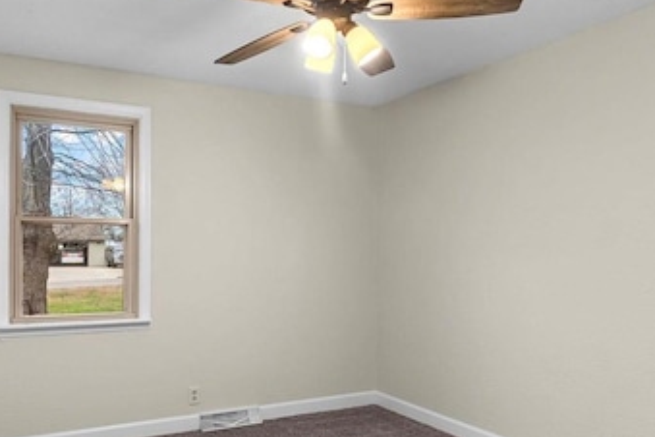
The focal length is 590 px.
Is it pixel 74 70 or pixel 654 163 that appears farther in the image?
pixel 74 70

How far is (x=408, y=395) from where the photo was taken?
4.55 metres

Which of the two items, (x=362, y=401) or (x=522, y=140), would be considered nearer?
(x=522, y=140)

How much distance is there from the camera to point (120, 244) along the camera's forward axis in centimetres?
397

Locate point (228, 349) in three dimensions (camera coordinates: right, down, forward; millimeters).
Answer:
(-731, 962, 4225)

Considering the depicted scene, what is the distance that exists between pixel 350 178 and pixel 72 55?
7.56 ft

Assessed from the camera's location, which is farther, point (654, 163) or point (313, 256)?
point (313, 256)

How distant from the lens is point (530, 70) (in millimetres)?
3728

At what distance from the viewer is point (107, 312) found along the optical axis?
12.7 feet

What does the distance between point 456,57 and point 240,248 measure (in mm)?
1948

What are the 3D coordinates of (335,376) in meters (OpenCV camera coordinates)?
(0.05, 1.27, 4.70)

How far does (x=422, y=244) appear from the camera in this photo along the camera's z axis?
451cm

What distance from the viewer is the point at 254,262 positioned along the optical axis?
4390mm

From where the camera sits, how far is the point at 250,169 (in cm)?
441

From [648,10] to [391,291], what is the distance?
2.53m

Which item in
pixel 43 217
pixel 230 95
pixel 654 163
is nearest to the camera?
pixel 654 163

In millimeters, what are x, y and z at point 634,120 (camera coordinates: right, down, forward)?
(1522, -477, 3179)

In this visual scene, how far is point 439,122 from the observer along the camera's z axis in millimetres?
4404

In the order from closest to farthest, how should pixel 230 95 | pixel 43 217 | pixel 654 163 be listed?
pixel 654 163
pixel 43 217
pixel 230 95

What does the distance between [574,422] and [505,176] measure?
4.93 ft

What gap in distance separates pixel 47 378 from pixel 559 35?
365 centimetres

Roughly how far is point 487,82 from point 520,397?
2.00 m

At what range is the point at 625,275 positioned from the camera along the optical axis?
3.17m
